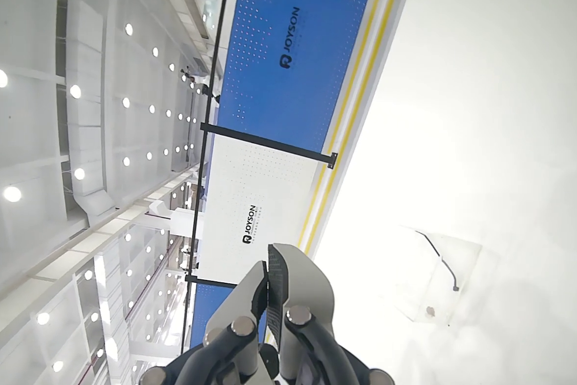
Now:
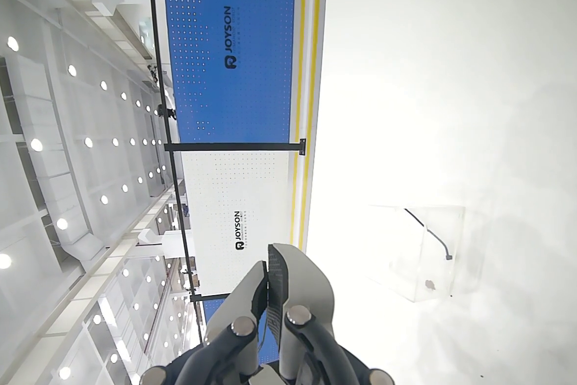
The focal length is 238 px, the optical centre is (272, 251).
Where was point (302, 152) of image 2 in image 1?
[330, 166]
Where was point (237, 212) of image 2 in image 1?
[253, 207]
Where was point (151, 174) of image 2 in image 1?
[178, 149]
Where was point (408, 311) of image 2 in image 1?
[403, 332]
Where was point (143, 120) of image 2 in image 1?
[184, 95]
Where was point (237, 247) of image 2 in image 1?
[244, 240]
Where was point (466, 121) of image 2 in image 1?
[502, 169]
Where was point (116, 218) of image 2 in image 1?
[132, 182]
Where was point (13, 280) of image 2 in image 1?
[17, 215]
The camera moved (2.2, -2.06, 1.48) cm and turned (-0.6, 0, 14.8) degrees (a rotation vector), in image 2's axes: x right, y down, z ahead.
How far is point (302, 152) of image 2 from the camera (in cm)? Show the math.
Match in image 1: (330, 166)
Lens distortion: small
With the camera's turn undone = (330, 166) rotated by (0.6, 0, -14.8) degrees = (306, 151)
Disparity in x = 306 - 302 = 4 px, too small to triangulate
Depth ≈ 193.2 cm
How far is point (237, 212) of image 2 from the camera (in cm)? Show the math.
Match in image 1: (253, 207)
Lens distortion: small
With the camera's turn undone = (253, 207) rotated by (0.6, 0, -14.8) degrees = (242, 211)
Disparity in x = 242 - 237 = 5 px, too small to triangulate
Depth ≈ 196.2 cm
